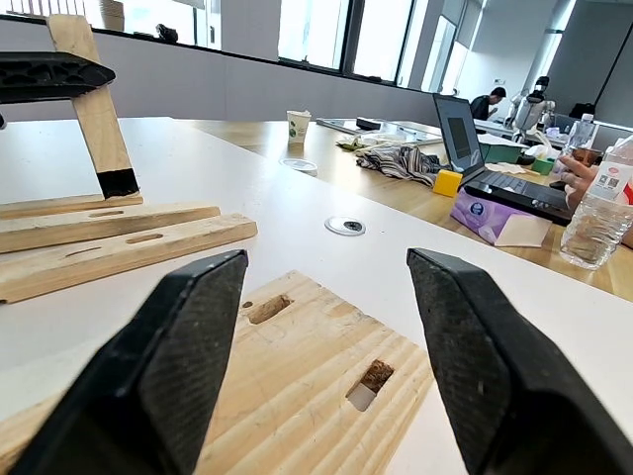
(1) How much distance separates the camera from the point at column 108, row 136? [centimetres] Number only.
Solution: 25.3
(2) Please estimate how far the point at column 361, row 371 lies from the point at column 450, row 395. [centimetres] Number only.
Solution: 12.2
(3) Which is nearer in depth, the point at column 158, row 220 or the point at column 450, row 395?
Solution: point at column 450, row 395
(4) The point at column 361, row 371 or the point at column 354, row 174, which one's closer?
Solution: point at column 361, row 371
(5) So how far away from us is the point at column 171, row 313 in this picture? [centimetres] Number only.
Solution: 6.2
